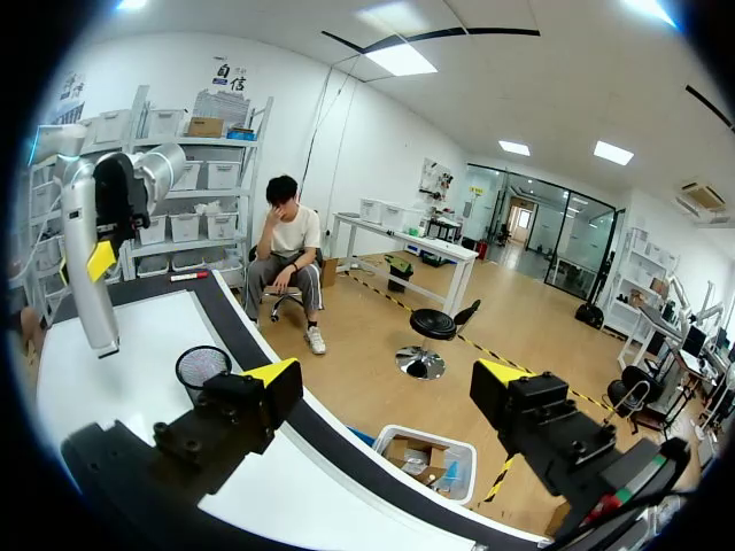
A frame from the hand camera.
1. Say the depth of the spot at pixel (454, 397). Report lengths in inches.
55.4 inches
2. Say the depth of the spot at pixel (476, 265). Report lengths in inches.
193.9 inches
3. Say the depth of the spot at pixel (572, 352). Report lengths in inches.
81.2 inches
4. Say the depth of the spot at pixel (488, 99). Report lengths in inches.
99.4 inches
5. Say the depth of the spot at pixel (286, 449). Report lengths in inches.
10.0 inches
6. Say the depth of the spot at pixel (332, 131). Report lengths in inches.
107.2 inches
